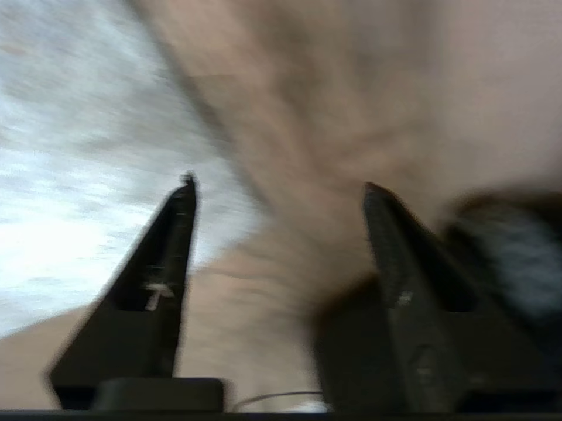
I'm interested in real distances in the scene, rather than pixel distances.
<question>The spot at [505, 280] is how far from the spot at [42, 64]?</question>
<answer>Roughly 0.377 m in a straight line.</answer>
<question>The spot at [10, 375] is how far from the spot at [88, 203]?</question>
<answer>Roughly 0.352 m in a straight line.</answer>
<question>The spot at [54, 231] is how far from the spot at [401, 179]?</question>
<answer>Roughly 0.311 m in a straight line.</answer>
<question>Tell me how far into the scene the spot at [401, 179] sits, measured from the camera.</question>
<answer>Roughly 0.383 m from the viewpoint.</answer>
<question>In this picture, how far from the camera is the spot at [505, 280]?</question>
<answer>0.342 m or so.</answer>
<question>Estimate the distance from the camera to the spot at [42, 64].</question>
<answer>Its depth is about 0.173 m.</answer>
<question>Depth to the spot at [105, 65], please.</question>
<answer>0.187 m from the camera.</answer>
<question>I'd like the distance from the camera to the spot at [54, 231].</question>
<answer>The spot at [54, 231] sits about 0.260 m away.</answer>
